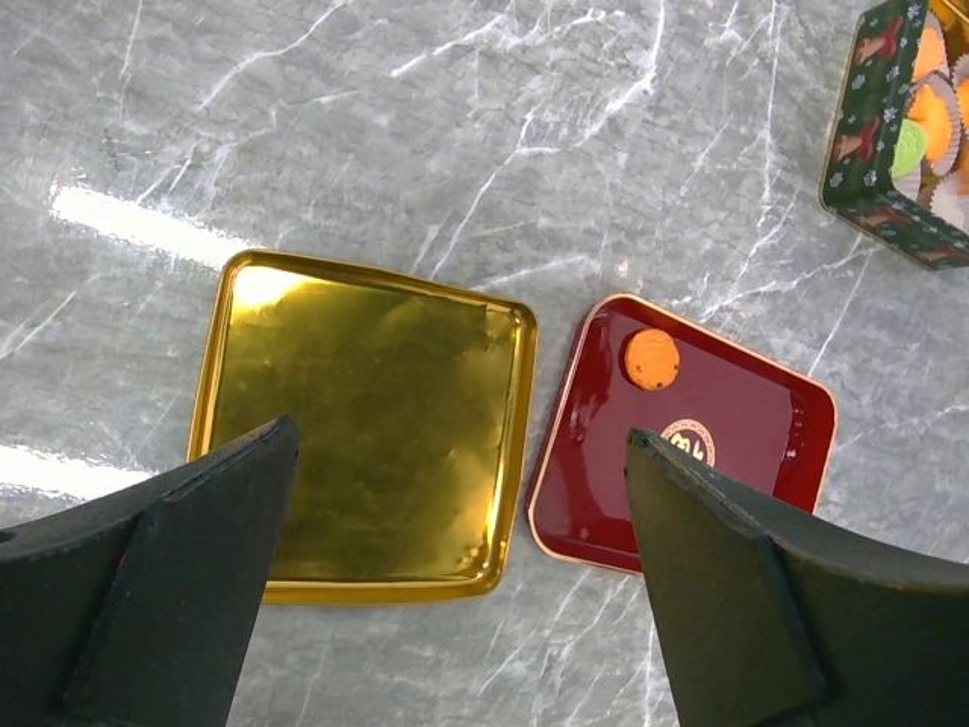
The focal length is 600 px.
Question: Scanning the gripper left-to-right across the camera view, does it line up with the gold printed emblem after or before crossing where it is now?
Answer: after

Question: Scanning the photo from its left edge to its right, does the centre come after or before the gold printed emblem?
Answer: before

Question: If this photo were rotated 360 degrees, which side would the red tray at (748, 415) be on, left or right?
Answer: right

